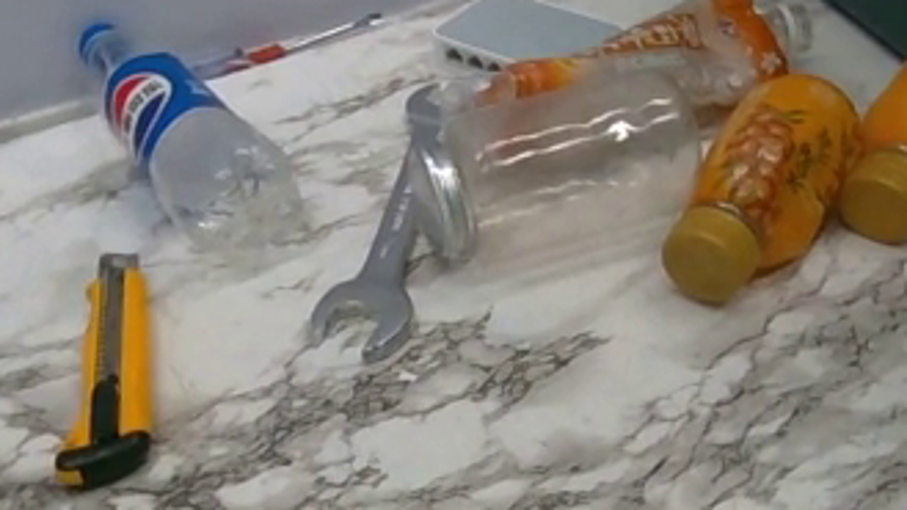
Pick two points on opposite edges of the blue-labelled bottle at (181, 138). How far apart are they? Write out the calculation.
Real size ~ 5.1 cm
Opposite edges: (146, 174), (219, 102)
Size in pixels = sqrt((219 - 146)**2 + (174 - 102)**2) = 103 px
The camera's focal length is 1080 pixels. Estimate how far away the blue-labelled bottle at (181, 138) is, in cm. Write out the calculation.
Depth = focal length * real size / size in pixels = 1080 * 5.1 / 103 = 53.5 cm
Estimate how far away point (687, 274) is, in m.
0.486
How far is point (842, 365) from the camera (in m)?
0.466
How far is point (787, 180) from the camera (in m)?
0.481
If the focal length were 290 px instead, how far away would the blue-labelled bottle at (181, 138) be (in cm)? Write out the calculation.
Depth = focal length * real size / size in pixels = 290 * 5.1 / 103 = 14.4 cm
